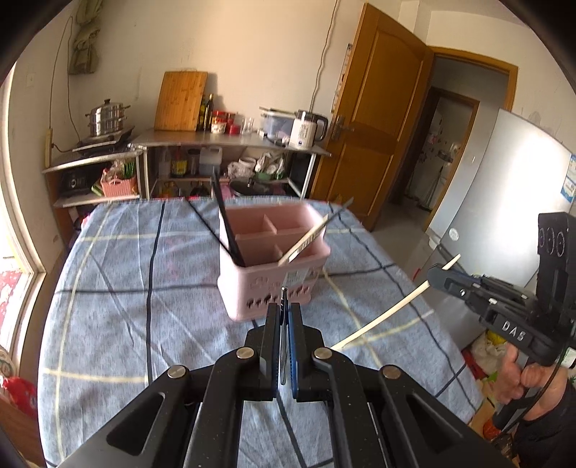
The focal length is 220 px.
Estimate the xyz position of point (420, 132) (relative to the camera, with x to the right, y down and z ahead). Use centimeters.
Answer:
(195.5, -173.6, 241.7)

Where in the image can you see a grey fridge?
[504,187]

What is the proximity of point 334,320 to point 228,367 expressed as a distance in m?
0.314

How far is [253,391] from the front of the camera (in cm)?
6.7

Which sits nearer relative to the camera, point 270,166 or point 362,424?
point 362,424

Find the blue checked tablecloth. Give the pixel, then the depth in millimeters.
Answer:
(107,288), 287 millimeters

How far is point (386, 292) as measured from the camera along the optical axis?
434mm

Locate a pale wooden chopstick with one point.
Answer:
(380, 319)

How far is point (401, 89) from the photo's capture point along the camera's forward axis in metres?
1.164

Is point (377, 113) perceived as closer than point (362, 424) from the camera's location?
No

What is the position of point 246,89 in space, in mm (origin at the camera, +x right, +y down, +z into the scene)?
(-274, -1145, 1237)

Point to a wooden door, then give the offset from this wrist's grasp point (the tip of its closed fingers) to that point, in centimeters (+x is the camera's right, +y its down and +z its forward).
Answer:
(378,118), offset (67.9, -101.5, 117.6)

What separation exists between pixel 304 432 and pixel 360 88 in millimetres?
1676

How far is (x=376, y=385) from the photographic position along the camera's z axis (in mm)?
64

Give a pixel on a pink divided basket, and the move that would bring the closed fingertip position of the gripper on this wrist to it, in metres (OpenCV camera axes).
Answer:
[274, 273], offset (-0.015, -0.007, 0.156)

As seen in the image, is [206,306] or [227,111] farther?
[227,111]

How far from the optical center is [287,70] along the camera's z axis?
1207 millimetres

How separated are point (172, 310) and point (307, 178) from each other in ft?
4.153

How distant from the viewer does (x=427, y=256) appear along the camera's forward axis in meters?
2.145

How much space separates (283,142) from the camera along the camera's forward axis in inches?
49.17

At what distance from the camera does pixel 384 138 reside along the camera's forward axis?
1440 mm

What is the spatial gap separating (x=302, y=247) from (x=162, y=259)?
271 millimetres
